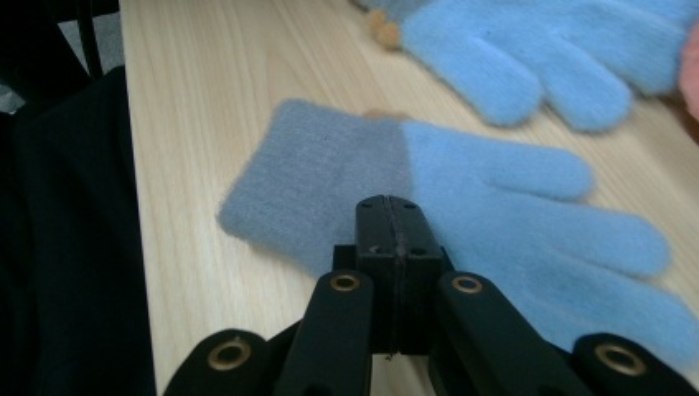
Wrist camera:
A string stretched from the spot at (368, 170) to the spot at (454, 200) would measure 2.5 centimeters.
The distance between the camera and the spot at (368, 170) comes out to 10.4 centimeters.
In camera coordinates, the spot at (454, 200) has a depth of 9.8 centimeters.
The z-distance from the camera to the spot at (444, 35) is 14.7 centimeters.
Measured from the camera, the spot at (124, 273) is 19.9 centimeters away.
